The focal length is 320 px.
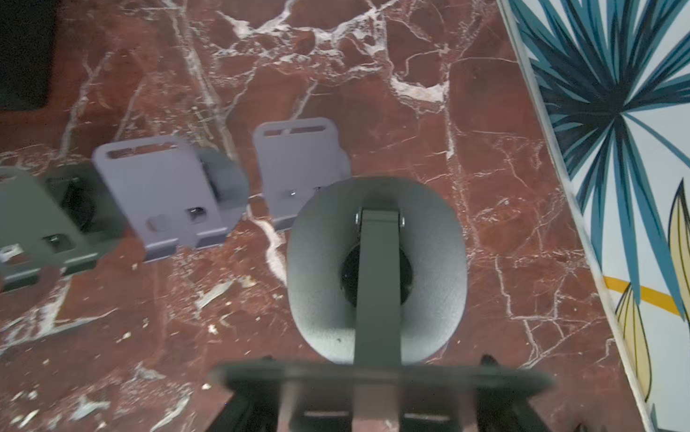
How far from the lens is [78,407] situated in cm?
27.5

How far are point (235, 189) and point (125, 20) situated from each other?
203 mm

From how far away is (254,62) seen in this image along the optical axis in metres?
0.329

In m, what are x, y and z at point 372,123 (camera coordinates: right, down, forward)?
(0.029, -0.090, 0.323)

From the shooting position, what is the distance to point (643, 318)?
31.0 cm

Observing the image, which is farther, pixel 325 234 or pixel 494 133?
pixel 494 133

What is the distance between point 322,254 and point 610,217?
348 mm

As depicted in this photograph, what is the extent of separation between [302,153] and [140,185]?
4.34 inches

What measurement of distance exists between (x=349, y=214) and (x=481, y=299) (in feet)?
0.696

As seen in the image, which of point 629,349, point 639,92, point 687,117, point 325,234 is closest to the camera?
point 325,234

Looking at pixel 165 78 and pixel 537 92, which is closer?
pixel 165 78

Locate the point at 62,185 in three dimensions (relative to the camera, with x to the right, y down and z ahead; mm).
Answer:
(-229, -25, 282)

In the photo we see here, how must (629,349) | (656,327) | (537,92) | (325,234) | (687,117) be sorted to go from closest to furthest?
1. (325,234)
2. (687,117)
3. (656,327)
4. (629,349)
5. (537,92)

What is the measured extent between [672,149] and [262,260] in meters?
0.373

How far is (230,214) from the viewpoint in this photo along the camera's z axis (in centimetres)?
30.2

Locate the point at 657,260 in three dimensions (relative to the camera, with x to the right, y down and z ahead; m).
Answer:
(0.302, 0.040, 0.282)

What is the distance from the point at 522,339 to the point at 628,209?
16.8 centimetres

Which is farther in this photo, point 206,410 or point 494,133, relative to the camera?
point 494,133

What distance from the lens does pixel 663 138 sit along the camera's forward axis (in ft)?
0.829

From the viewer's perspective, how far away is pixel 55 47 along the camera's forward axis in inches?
12.66

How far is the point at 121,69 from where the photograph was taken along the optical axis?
321mm

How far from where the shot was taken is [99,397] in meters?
0.276

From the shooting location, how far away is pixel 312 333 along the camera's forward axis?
15.2 cm
